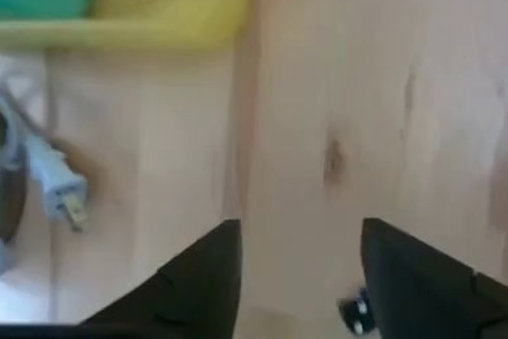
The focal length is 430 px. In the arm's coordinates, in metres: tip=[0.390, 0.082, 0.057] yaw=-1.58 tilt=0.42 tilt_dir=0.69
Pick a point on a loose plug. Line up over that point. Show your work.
Loose plug: pixel (61, 190)
Where the gripper would land: (337, 202)
Gap right in the image ≈ -0.122 m
Gap up in the image ≈ 0.003 m
Image right, in the arm's axes = (cos(yaw), sin(yaw)) = (cos(-1.58), sin(-1.58)) = (-0.009, -1.000)
Image up, in the arm's axes = (-sin(yaw), cos(yaw)) = (1.000, -0.009)
Move = gap right × image right + gap up × image up = -0.122 × (-0.009, -1.000) + 0.003 × (1.000, -0.009) = (0.004, 0.122) m
Target = tip + move = (0.390, 0.082) + (0.004, 0.122) = (0.394, 0.204) m
Distance to move = √(0.004² + 0.122²) = 0.122 m
Lined up to begin with (within 0.02 m)? 0.122 ≥ 0.02, so no
